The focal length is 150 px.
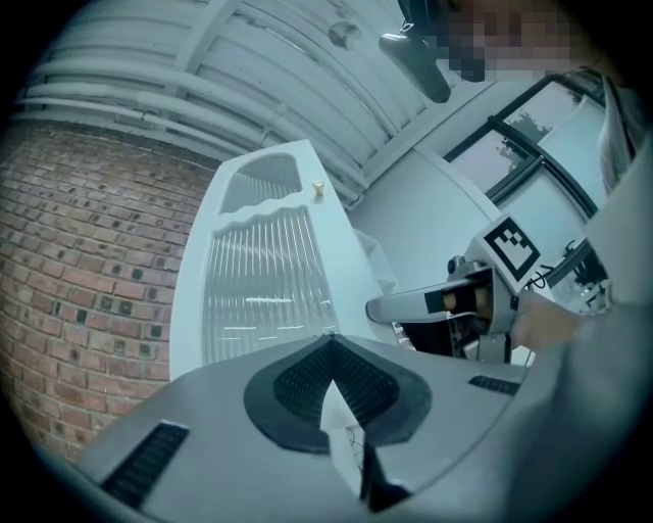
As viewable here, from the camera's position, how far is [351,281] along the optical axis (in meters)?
0.172

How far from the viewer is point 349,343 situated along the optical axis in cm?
9.3

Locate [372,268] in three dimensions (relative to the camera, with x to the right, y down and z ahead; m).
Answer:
(0.293, 0.054, 1.010)

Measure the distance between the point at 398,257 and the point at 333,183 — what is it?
0.842 m

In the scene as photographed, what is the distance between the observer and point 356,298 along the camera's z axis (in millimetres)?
162

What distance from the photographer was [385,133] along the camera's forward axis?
4.183 ft

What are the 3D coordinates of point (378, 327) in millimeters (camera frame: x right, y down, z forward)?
(51, 70, 149)

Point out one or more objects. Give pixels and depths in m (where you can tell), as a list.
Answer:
- ribbed glass panel (264, 286)
- small knob (317, 187): 0.245 m

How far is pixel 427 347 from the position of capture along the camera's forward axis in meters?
0.149

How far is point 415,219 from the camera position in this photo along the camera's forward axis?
1177 mm

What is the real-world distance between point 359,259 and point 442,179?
1430 millimetres

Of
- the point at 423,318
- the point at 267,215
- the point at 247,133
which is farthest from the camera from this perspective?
the point at 247,133

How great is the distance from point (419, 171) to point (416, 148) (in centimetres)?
28.6

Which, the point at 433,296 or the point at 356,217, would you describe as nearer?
the point at 433,296

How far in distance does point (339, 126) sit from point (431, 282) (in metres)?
1.561

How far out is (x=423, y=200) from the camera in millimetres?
1144

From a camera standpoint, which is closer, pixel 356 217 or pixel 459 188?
pixel 459 188

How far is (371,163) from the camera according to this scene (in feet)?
4.788
